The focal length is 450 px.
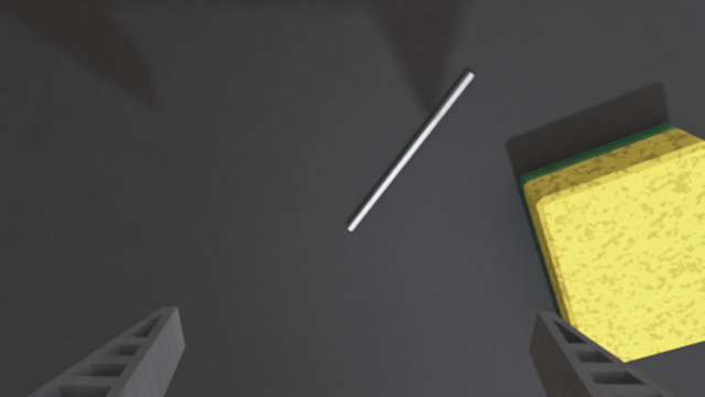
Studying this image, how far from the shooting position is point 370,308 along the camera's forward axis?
227 mm

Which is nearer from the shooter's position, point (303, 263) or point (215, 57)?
point (215, 57)

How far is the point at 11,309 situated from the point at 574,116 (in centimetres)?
28.5

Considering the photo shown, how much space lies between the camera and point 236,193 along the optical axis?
20.1cm

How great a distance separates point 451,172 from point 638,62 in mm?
81

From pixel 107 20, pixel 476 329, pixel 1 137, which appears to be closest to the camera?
pixel 107 20

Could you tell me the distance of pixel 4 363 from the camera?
0.250 m

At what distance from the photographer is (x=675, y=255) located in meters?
0.179

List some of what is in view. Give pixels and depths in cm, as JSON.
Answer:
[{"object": "sponge", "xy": [626, 239], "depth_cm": 17.7}]

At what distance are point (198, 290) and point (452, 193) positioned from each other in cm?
13.2

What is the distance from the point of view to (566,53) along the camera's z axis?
0.172 metres

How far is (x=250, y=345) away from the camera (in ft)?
0.788

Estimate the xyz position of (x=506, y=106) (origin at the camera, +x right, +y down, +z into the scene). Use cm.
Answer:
(6.2, -3.7, 18.1)

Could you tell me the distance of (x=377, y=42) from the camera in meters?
0.172

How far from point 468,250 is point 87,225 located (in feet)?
0.583

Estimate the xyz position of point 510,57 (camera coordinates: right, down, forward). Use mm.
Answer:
(60, -54, 173)

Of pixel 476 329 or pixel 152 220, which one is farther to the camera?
pixel 476 329

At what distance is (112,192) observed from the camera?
0.203m
